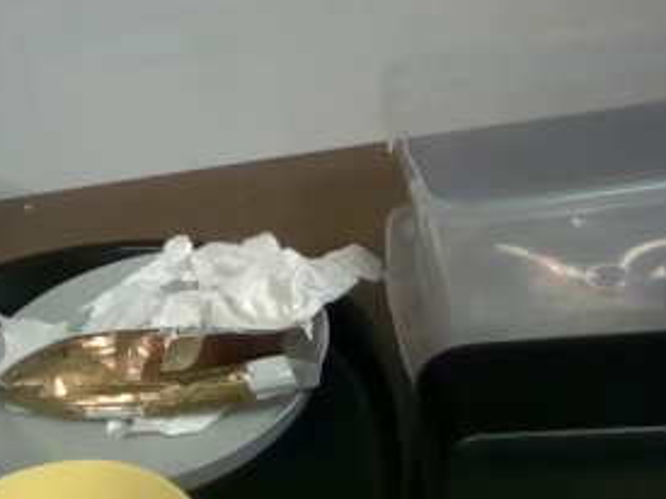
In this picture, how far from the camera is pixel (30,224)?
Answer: About 585 mm
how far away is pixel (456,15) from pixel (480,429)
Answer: About 346 mm
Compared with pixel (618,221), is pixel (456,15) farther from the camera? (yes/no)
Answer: Yes
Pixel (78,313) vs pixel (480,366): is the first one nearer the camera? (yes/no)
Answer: No
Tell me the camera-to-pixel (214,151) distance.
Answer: About 622 mm
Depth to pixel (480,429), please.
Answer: About 338 mm
